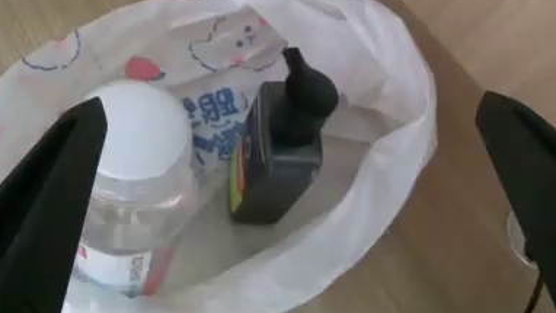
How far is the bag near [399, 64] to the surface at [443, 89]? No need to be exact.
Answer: About 7 inches.
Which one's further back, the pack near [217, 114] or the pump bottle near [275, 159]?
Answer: The pack.
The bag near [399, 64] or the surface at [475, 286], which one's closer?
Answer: The bag near [399, 64].
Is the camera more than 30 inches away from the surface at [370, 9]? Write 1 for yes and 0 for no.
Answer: 0
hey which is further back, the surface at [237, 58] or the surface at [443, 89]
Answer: The surface at [443, 89].
